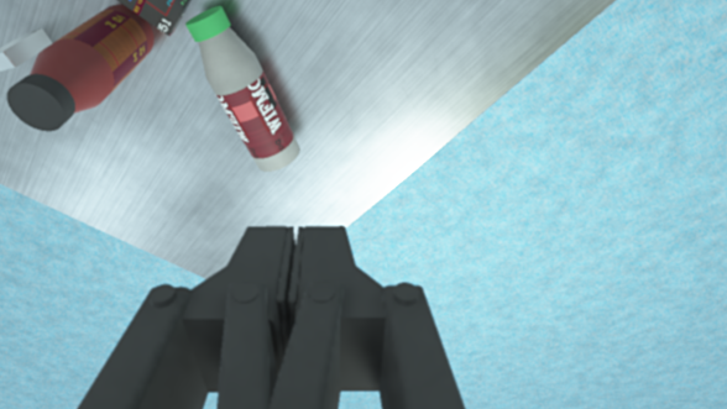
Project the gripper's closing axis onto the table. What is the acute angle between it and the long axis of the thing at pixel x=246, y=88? Roughly 71 deg
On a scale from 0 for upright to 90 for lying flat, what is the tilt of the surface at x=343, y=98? Roughly 90 deg
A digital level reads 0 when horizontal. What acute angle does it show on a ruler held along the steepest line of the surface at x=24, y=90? Roughly 1 deg
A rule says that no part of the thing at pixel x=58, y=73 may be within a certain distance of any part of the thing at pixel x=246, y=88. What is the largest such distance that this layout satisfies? Roughly 3.8 cm
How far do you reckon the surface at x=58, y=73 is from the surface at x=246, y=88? Roughly 12.3 cm
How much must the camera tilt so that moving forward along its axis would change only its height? Roughly 40 deg
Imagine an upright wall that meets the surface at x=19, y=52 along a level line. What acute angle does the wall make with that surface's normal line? Roughly 90 deg
